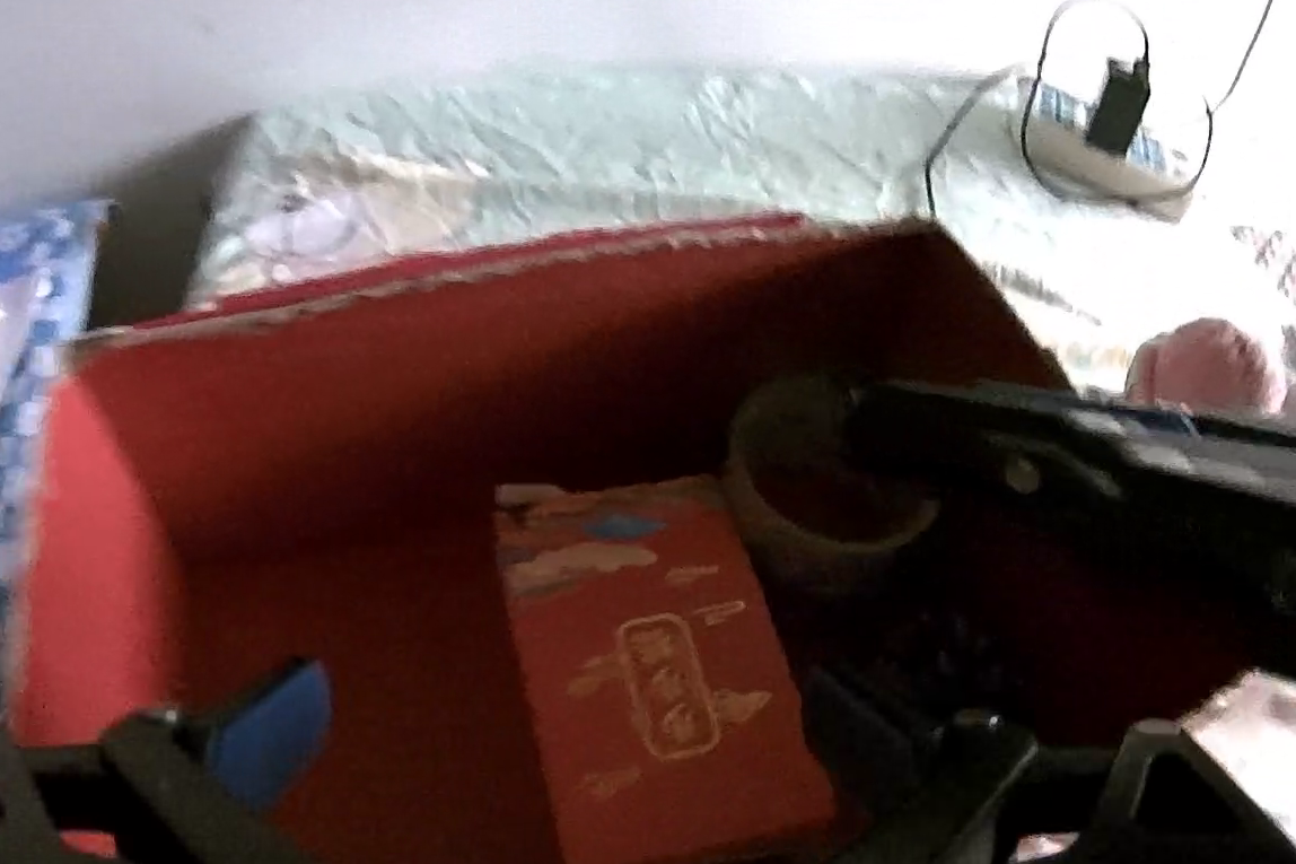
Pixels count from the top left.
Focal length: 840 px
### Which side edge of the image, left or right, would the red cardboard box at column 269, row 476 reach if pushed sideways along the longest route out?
Right

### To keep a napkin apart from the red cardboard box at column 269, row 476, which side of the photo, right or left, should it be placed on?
Right

